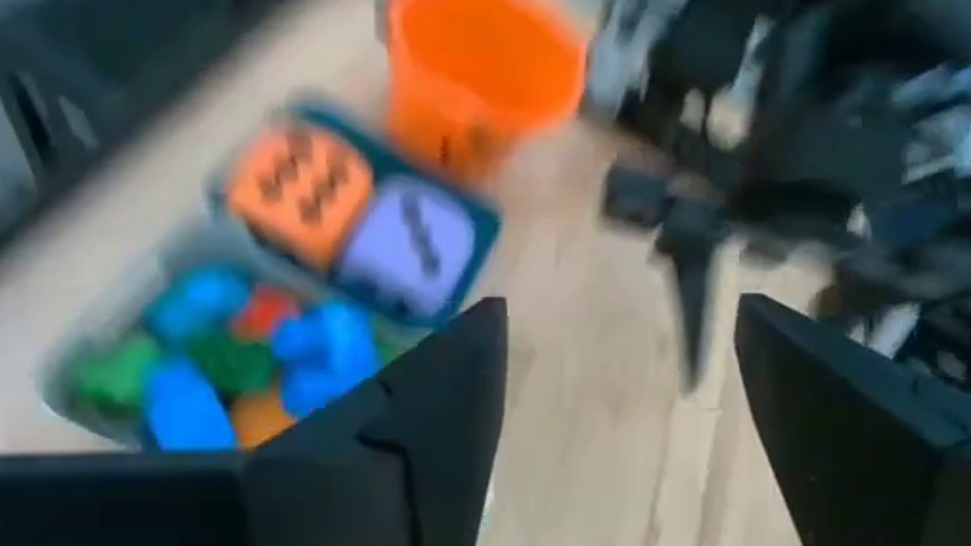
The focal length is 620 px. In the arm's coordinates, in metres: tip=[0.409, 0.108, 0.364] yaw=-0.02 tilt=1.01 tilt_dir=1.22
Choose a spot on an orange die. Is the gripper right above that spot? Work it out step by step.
Orange die: at (301, 175)
Where the gripper would land: (304, 529)
Offset right in the image ≈ -0.057 m
Offset up in the image ≈ 0.205 m
Image right, in the arm's axes = (cos(yaw), sin(yaw)) = (cos(-0.02), sin(-0.02)) = (1.000, -0.020)
Image up, in the arm's axes = (-sin(yaw), cos(yaw)) = (0.020, 1.000)
Move = offset right · image right + offset up · image up = -0.057 · (1.000, -0.020) + 0.205 · (0.020, 1.000) = (-0.053, 0.206) m
Goal = tip + move = (0.409, 0.108) + (-0.053, 0.206) = (0.356, 0.314) m
Distance to move = √((-0.053)² + 0.206²) = 0.213 m
Lined up (within 0.02 m)? 0.213 ≥ 0.02, so no
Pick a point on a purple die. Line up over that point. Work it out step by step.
Purple die: at (408, 250)
Where the gripper would land: (304, 529)
Offset right in the image ≈ 0.023 m
Offset up in the image ≈ 0.167 m
Image right, in the arm's axes = (cos(yaw), sin(yaw)) = (cos(-0.02), sin(-0.02)) = (1.000, -0.020)
Image up, in the arm's axes = (-sin(yaw), cos(yaw)) = (0.020, 1.000)
Move = offset right · image right + offset up · image up = 0.023 · (1.000, -0.020) + 0.167 · (0.020, 1.000) = (0.026, 0.167) m
Goal = tip + move = (0.409, 0.108) + (0.026, 0.167) = (0.435, 0.275) m
Distance to move = √(0.026² + 0.167²) = 0.169 m
Lined up before moving (within 0.02 m)? 0.169 ≥ 0.02, so no
